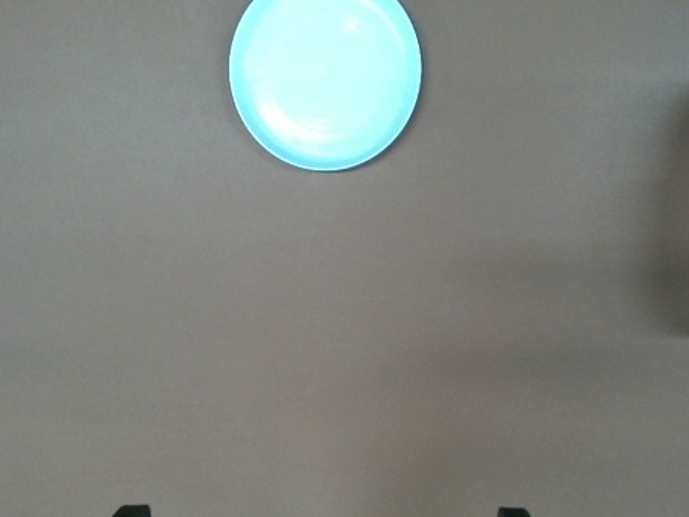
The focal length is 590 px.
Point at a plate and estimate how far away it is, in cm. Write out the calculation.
Location: (323, 61)
Endpoints: (229, 67), (421, 67)
Apparent size = 421 - 229 = 192 px
Real size ≈ 18.4 cm
Distance = focal length · real size / apparent size = 590 · 18.4 / 192 = 56.5 cm
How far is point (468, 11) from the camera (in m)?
0.558
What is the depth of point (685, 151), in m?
0.579
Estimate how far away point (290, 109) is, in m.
0.578
